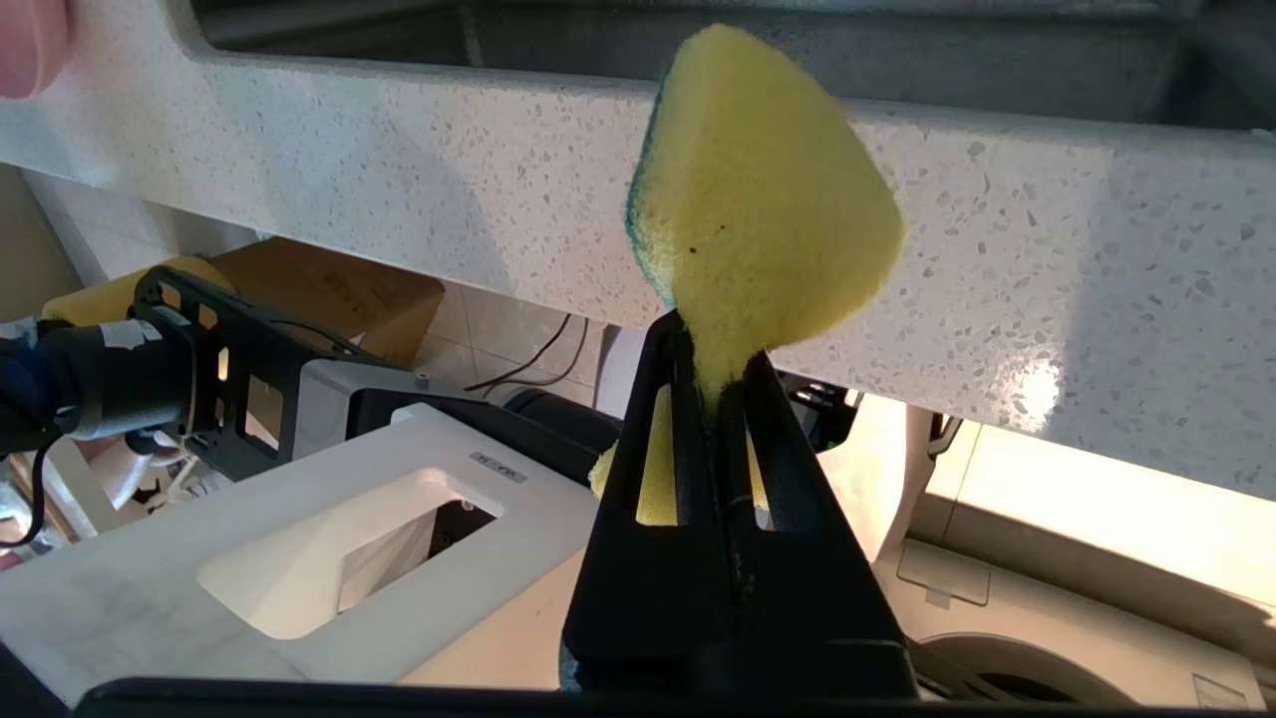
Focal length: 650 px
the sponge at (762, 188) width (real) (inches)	2.1
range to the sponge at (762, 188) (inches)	5.0
